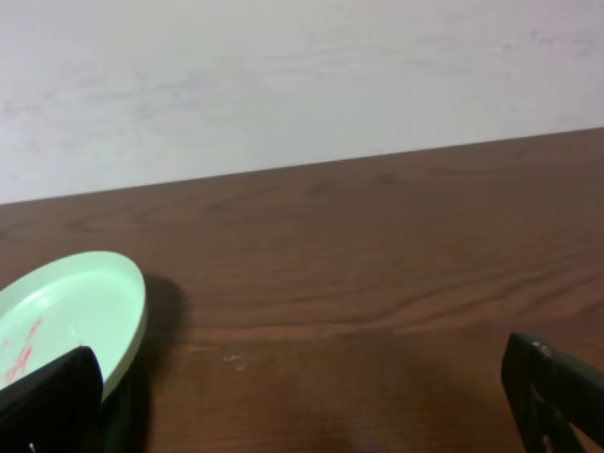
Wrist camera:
Of the back plate at (30, 329) and the point at (342, 229), which one is farther from the camera? -> The point at (342, 229).
How distant is the point at (352, 274) from the back plate at (30, 329) (inches)? -> Roughly 11.3 inches.
Work out how far the point at (546, 261) is from the point at (185, 194). I need it in inches. -> Roughly 17.6 inches.
I'm trying to tell which is farther from the camera, the point at (185, 194) or the point at (88, 326). -> The point at (185, 194).
Determine whether the point at (352, 274) or the point at (603, 110) is closer to the camera. -> The point at (352, 274).
From the camera, how far is the point at (215, 325) (inches)? -> Roughly 13.8 inches.
